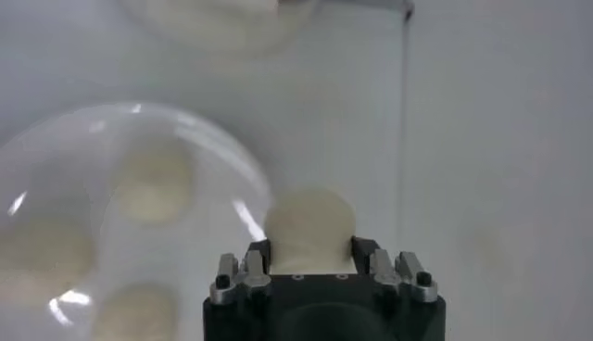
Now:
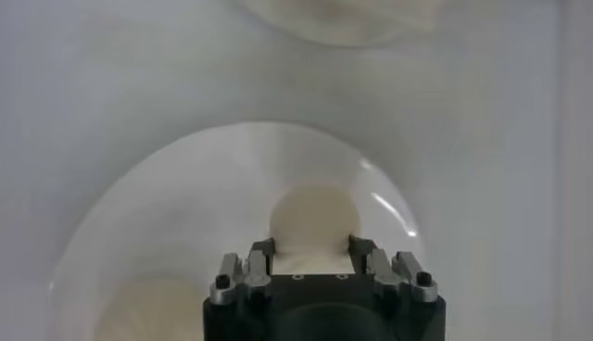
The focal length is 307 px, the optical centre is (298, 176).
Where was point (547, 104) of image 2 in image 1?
[395, 89]
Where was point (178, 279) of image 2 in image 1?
[67, 204]
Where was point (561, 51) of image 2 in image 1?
[406, 50]
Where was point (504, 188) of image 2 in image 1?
[359, 152]
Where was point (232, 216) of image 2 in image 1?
[117, 156]
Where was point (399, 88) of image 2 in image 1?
[269, 66]
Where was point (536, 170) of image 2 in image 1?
[386, 139]
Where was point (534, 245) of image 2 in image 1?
[384, 198]
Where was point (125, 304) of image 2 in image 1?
[16, 222]
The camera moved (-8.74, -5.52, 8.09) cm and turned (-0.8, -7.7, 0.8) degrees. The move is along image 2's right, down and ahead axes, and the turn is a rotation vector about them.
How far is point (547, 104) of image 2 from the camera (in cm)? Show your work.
In image 1: (395, 89)
Lens distortion: small
Without the rotation = (395, 89) rotated by (0.8, 7.7, -0.8) degrees = (442, 78)
Parallax in x = 442 - 547 = -105 px
Pixels from centre = 442 - 298 = 144 px
Depth = (focal length * move right - pixels from centre * move ahead) / parallax = (307 * (-8.74) - 144 * 8.09) / (-105) = (-2683.18 - 1164.96) / (-105) = -3848.14 / (-105) = 36.6 cm
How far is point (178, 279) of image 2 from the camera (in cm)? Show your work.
In image 1: (67, 204)
Lens distortion: small
Without the rotation = (67, 204) rotated by (0.8, 7.7, -0.8) degrees = (127, 200)
Parallax in y = 200 - 279 = -79 px
Pixels from centre = 200 - 176 = 24 px
Depth = (focal length * move down - pixels from centre * move ahead) / parallax = (307 * (-5.52) - 24 * 8.09) / (-79) = (-1694.64 - 194.16) / (-79) = -1888.8 / (-79) = 23.9 cm
